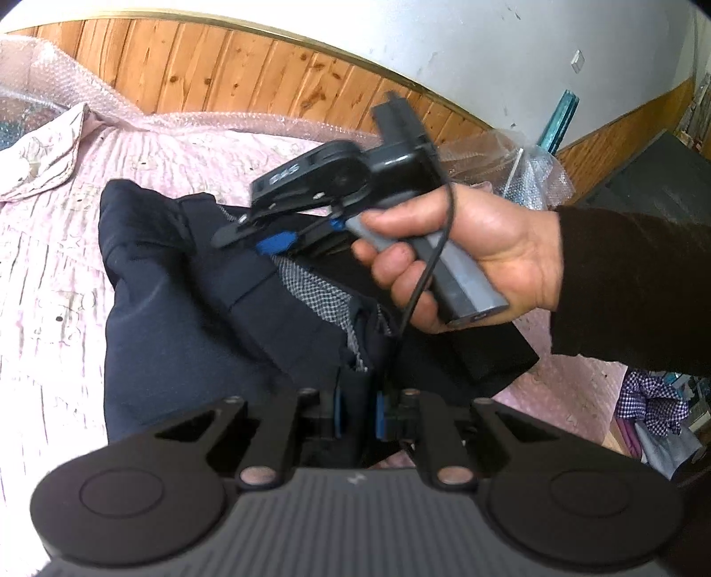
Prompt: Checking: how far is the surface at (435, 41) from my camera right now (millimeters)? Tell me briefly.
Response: The scene depth at the surface at (435, 41) is 622 millimeters.

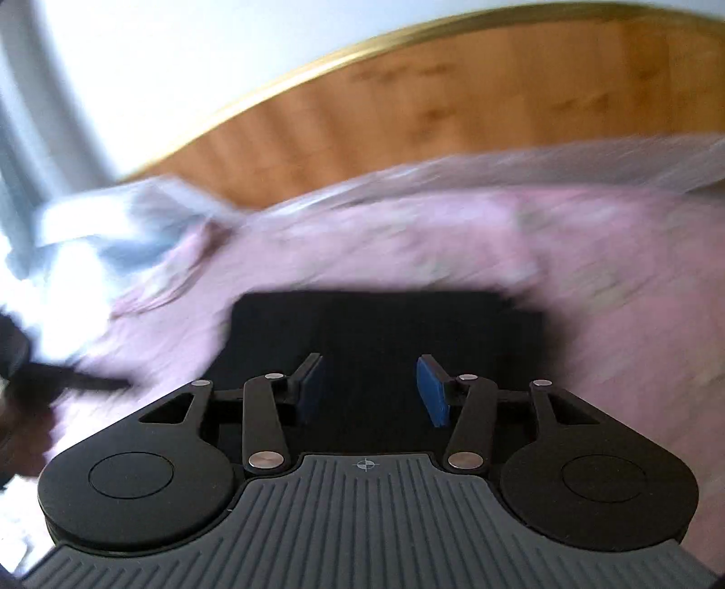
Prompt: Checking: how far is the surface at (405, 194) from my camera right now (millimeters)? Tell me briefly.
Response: The scene depth at the surface at (405, 194) is 419 millimeters.

